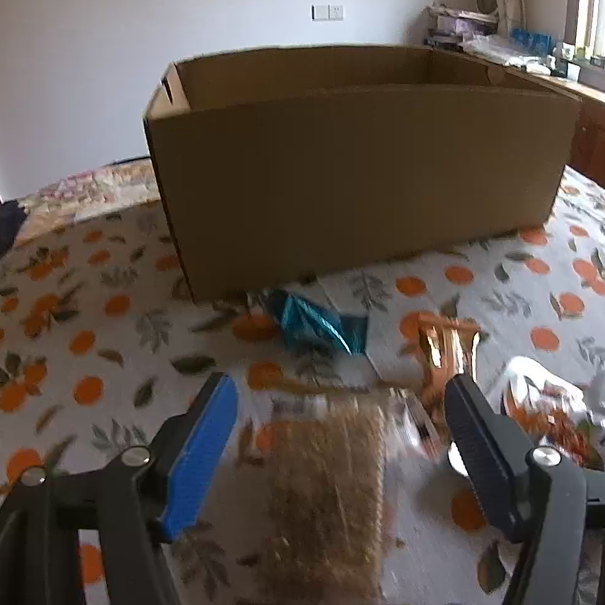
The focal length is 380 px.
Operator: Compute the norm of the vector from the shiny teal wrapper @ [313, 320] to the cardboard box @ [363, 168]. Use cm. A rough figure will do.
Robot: 9
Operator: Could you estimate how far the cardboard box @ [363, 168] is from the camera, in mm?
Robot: 207
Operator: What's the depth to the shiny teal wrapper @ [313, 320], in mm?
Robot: 196
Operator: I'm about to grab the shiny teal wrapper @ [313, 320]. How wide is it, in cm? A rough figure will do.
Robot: 3
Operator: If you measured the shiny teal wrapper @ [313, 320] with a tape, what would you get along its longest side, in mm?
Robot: 55
